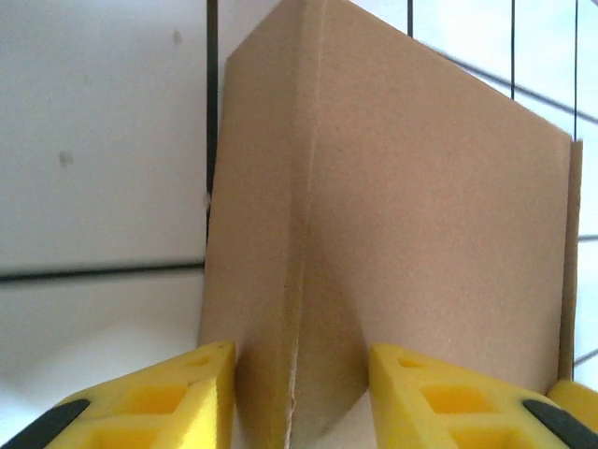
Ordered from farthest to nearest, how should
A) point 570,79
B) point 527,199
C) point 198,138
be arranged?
1. point 570,79
2. point 527,199
3. point 198,138

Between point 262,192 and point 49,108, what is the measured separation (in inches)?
2.44

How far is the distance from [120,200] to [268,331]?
6.1 cm

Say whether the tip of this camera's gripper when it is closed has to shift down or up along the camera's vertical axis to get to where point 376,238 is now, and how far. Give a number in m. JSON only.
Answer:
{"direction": "up", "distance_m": 0.031}

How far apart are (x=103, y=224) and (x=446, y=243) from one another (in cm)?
10.1

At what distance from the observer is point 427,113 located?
0.352 feet

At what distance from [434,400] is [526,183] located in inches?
4.27

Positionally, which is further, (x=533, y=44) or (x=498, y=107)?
(x=533, y=44)

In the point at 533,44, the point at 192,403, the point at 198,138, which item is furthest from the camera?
the point at 533,44

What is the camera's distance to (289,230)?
77 mm

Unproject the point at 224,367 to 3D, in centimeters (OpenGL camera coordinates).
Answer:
(-1.6, -3.0, -7.9)

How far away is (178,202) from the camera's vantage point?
116mm

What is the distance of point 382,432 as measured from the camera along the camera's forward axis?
0.268 ft

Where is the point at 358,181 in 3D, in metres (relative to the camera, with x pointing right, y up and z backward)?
(0.015, 0.011, -0.092)

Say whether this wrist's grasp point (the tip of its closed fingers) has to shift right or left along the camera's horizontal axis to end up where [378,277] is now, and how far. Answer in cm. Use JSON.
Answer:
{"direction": "right", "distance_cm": 2.0}

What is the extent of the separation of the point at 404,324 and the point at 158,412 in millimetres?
65

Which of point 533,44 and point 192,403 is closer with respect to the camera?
point 192,403

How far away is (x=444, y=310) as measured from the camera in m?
0.113

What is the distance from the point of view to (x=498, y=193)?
13.1 cm

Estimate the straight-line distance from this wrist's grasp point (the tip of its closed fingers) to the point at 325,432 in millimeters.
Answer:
17

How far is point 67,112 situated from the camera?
0.099 meters

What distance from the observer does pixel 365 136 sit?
0.307 feet

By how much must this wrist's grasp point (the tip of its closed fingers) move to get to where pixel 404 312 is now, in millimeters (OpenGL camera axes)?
(28, 10, -8)

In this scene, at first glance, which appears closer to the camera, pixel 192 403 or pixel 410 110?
pixel 192 403

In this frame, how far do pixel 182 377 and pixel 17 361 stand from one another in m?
0.053

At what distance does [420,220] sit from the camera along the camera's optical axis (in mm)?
106

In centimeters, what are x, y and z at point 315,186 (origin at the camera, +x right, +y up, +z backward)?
(0.4, 0.9, -8.4)
